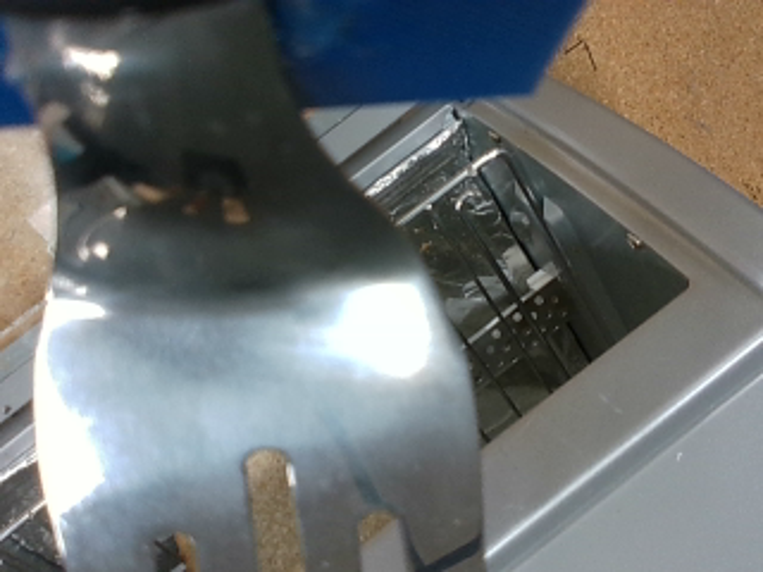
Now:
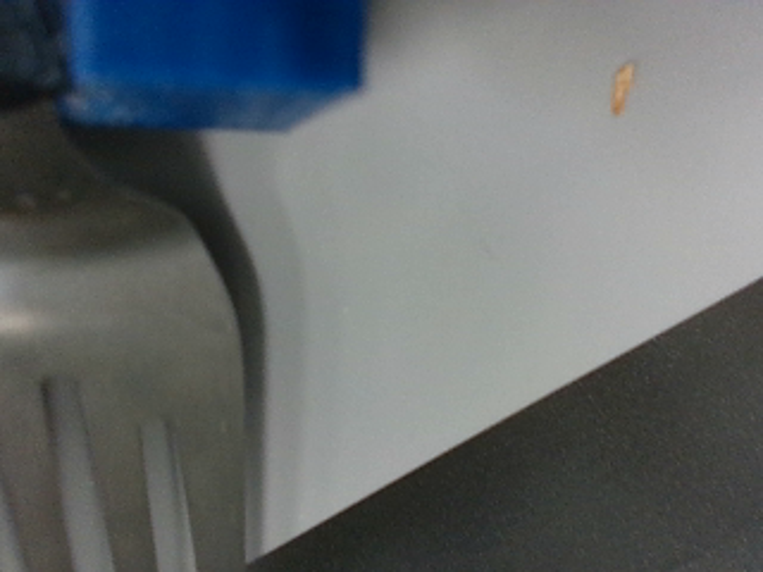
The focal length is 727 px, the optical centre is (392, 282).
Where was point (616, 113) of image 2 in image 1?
out of view
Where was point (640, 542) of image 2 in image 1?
out of view
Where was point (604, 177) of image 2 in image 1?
out of view
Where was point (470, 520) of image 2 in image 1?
out of view
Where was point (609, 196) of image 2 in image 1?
out of view
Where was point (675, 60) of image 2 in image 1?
out of view
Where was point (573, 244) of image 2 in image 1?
out of view
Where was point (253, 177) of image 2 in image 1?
out of view
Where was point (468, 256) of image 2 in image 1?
out of view
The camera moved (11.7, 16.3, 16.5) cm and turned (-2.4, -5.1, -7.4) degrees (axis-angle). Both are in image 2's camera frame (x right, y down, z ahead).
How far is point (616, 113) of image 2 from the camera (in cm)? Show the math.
In image 1: out of view, so can't triangulate
Depth ≈ 9.4 cm
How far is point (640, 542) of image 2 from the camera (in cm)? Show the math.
In image 1: out of view, so can't triangulate
Depth ≈ 25.6 cm
